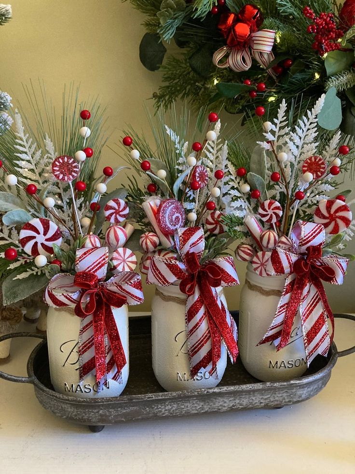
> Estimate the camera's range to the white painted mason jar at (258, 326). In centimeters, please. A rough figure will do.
72 centimeters
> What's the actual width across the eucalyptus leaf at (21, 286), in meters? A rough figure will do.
0.03 meters
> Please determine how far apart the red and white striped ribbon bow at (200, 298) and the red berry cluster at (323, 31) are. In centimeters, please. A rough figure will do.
34 centimeters
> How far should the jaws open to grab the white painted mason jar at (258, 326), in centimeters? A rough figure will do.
7 centimeters
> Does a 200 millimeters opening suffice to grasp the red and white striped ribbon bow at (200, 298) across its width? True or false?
true
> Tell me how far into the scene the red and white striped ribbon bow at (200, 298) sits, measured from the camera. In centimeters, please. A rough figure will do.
68 centimeters
